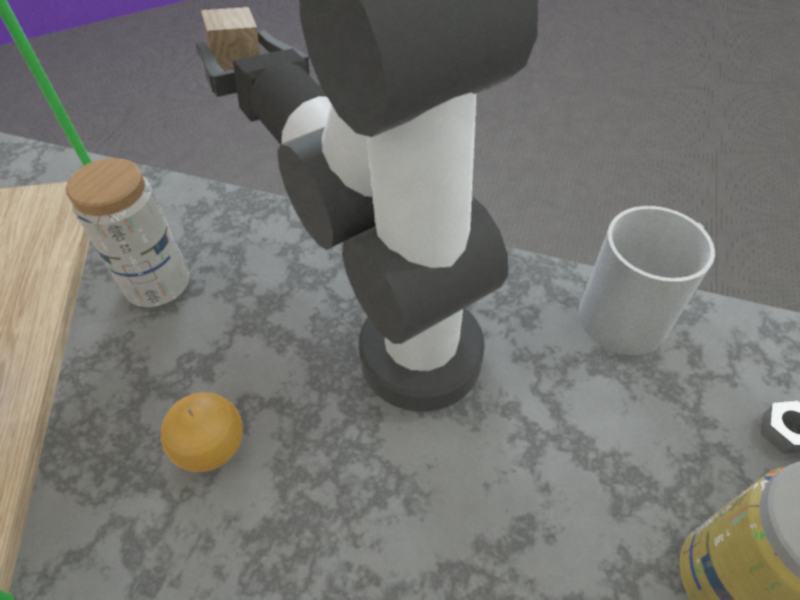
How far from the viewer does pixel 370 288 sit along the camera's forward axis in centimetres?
45.1

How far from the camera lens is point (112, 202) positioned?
509 mm

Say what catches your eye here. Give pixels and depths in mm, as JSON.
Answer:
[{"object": "nut", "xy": [777, 428], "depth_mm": 509}, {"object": "jar", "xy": [128, 230], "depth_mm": 533}]

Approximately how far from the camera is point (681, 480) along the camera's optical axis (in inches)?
19.79

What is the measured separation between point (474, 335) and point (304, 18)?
1.047 feet

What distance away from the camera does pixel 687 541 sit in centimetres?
45.8

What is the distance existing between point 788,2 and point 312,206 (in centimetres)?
343.3

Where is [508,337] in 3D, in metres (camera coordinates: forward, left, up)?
(0.594, -0.109, -0.038)

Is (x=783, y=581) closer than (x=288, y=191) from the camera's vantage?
Yes

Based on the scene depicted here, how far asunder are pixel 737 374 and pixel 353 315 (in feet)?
1.24

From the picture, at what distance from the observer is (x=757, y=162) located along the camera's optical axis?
85.33 inches

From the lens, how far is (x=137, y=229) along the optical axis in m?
0.54

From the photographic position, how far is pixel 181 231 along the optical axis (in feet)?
2.26

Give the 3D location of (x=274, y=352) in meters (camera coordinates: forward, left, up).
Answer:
(0.586, 0.125, -0.052)

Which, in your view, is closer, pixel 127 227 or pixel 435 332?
pixel 435 332

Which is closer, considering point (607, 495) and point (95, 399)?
point (607, 495)

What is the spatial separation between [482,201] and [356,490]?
65.60 inches

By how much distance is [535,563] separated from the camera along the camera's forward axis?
1.520 feet
